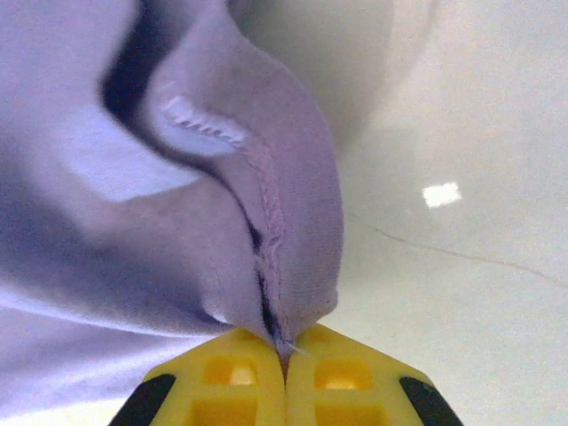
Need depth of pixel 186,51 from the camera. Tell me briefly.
Close to 7.8 centimetres.
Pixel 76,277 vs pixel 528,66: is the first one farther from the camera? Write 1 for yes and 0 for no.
1
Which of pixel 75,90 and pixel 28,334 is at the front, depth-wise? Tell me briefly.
Pixel 75,90.
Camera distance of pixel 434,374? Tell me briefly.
11.8 centimetres from the camera.
